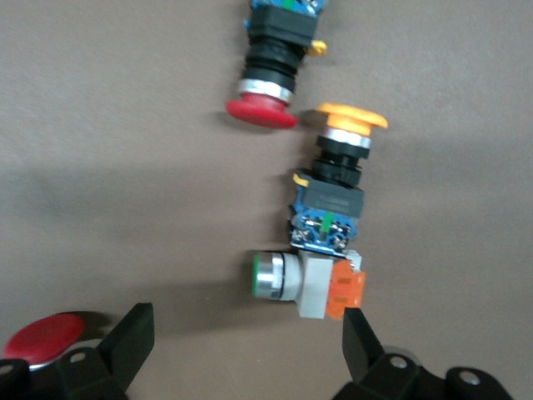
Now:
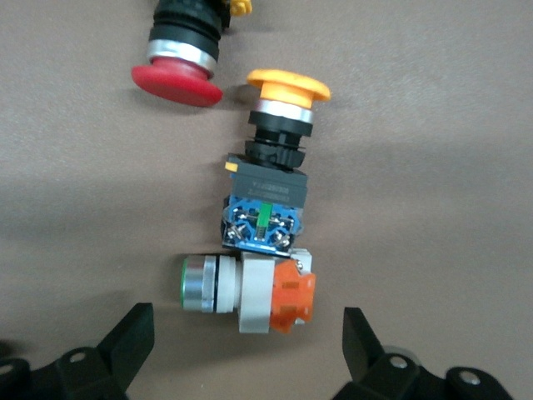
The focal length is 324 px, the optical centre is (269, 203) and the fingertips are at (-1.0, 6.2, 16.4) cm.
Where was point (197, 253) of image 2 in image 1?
[265, 250]
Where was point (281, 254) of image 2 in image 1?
[338, 255]
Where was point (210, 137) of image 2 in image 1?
[279, 154]
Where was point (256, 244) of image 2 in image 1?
[318, 246]
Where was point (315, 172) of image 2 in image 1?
[366, 185]
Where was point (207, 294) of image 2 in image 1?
[276, 285]
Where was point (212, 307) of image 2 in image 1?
[279, 295]
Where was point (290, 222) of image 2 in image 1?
[347, 229]
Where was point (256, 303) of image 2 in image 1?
[315, 294]
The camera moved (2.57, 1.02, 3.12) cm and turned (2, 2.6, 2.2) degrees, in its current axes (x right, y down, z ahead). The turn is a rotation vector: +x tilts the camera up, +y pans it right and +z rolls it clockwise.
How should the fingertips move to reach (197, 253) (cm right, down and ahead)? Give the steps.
Match in image 1: (265, 250)
Lens distortion: small
Corrected for the turn = (265, 250) rotated by (-2, -2.6, -2.2) degrees = (252, 262)
Shift in x = 252 - 197 = 55 px
Pixels from centre = 252 - 269 = -17 px
Depth = (focal length × move right - pixels from centre × move ahead) / shift = (324 × 2.57 - (-17) × 3.12) / 55 = (832.68 - (-53.04)) / 55 = 885.72 / 55 = 16.1 cm
Right of the camera = (x - centre x) × depth / focal length = (197 - 269) × 16.1 / 324 = -3.6 cm
Down from the camera = (y - centre y) × depth / focal length = (253 - 203) × 16.1 / 324 = 2.5 cm
Offset = (right, down, depth) - fingertips = (-3.6, 2.5, 16.1) - (-1.0, 6.2, 16.4) = (-2.6, -3.7, -0.3) cm
Is that point where the fingertips would close? no
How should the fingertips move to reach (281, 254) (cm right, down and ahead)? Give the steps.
Match in image 1: (338, 255)
Lens distortion: small
Corrected for the turn = (338, 255) rotated by (-2, -2.6, -2.2) degrees = (325, 264)
Shift in x = 325 - 281 = 44 px
Pixels from centre = 325 - 269 = 56 px
Depth = (focal length × move right - pixels from centre × move ahead) / shift = (324 × 2.57 - 56 × 3.12) / 44 = (832.68 - 174.72) / 44 = 657.96 / 44 = 15.0 cm
Right of the camera = (x - centre x) × depth / focal length = (281 - 269) × 15.0 / 324 = 0.6 cm
Down from the camera = (y - centre y) × depth / focal length = (254 - 203) × 15.0 / 324 = 2.4 cm
Offset = (right, down, depth) - fingertips = (0.6, 2.4, 15.0) - (-1.0, 6.2, 16.4) = (1.6, -3.8, -1.4) cm
Is that point where the fingertips would close? no
